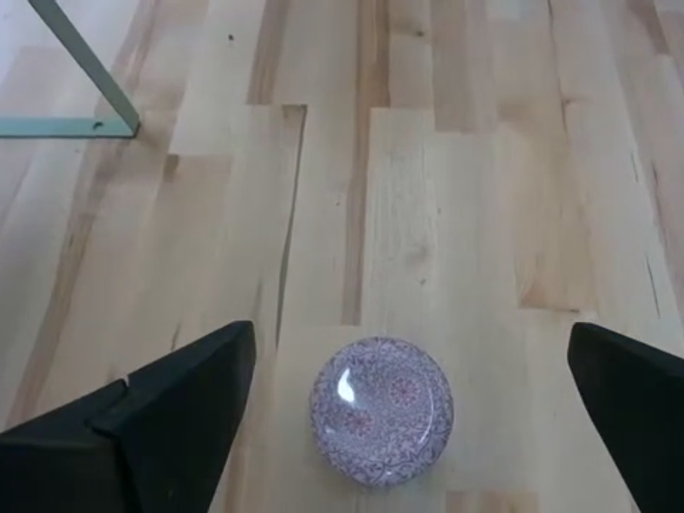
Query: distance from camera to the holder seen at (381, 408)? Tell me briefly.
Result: It's 19.2 cm away.
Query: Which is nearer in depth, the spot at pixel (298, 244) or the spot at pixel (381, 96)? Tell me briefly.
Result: the spot at pixel (298, 244)
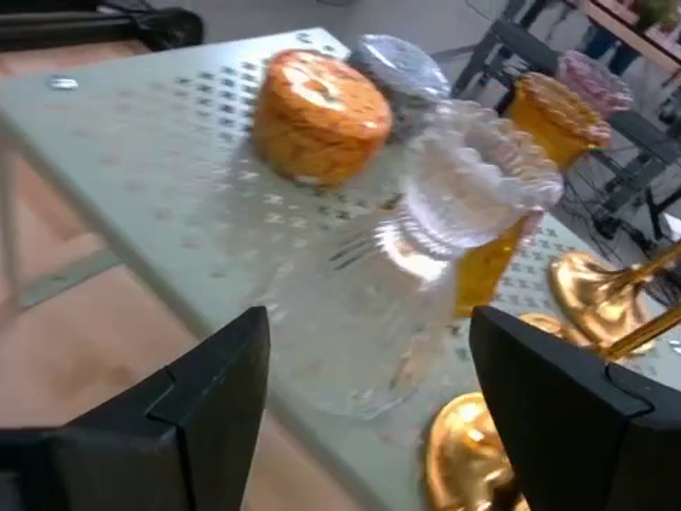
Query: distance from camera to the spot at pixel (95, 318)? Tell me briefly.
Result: It's 28.8 cm away.
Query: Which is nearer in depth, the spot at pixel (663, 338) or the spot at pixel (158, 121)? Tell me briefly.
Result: the spot at pixel (158, 121)
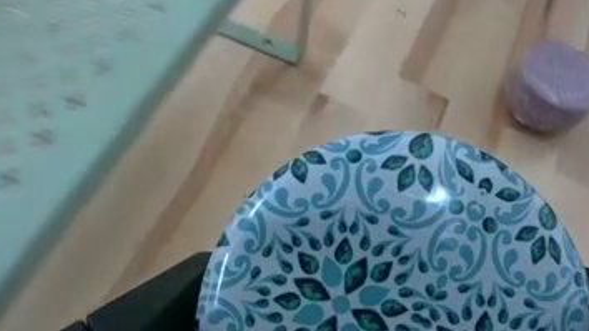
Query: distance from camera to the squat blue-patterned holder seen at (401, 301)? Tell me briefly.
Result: It's 7.7 cm away.
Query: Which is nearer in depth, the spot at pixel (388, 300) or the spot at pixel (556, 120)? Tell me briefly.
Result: the spot at pixel (388, 300)
